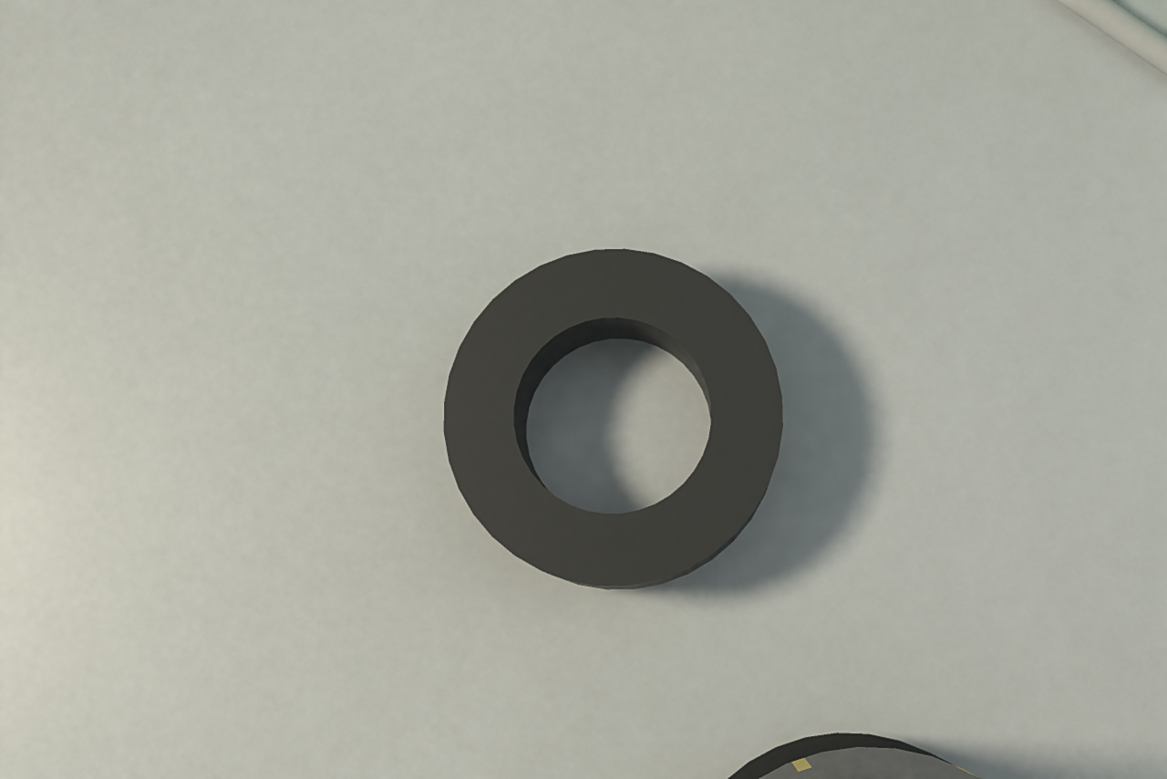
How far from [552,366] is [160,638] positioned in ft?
0.27

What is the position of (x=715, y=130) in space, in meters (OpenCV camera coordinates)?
(0.023, -0.046, 0.293)

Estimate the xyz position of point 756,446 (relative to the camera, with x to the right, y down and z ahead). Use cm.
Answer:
(2.8, 0.9, 26.5)

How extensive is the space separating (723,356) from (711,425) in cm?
1.1

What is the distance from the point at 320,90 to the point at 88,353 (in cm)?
6.3

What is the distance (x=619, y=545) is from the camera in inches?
10.39

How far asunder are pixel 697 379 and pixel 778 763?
6.9cm

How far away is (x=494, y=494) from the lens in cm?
26.7

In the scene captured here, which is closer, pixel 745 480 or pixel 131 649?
pixel 745 480

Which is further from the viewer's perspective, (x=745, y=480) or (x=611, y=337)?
(x=611, y=337)

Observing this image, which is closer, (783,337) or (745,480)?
(745,480)

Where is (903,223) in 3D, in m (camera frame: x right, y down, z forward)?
(0.056, -0.029, 0.288)

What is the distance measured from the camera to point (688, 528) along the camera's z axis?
0.864 ft

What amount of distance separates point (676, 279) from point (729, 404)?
0.073ft

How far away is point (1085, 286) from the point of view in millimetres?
284

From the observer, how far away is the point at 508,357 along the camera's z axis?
27.0 cm

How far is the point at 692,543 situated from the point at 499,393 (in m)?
0.04

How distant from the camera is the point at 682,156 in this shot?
292mm

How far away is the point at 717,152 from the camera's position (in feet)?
0.96

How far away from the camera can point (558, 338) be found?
0.896 ft

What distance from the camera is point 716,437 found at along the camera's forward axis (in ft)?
0.87
